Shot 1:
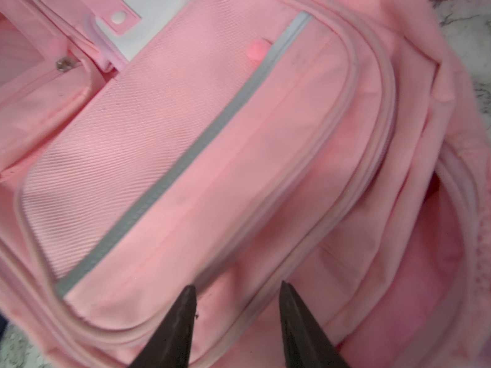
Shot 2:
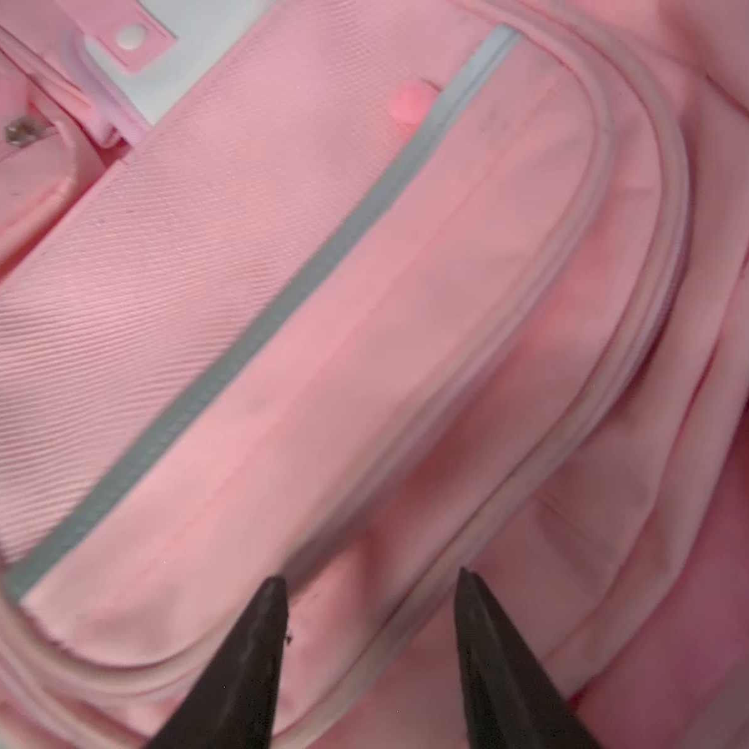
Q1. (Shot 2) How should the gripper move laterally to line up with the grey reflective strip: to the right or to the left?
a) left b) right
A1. a

